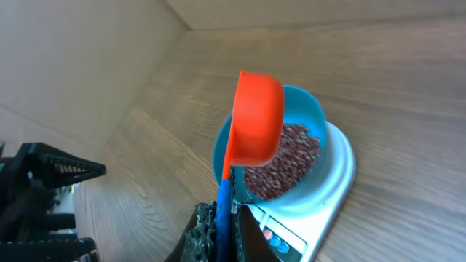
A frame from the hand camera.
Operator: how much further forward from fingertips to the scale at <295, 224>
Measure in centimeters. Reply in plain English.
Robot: Something like 15.9 centimeters.
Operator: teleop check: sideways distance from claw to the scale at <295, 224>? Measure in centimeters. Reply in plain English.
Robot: 8.3 centimeters to the right.
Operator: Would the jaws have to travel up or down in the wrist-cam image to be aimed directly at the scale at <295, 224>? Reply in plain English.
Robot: The gripper should go down.
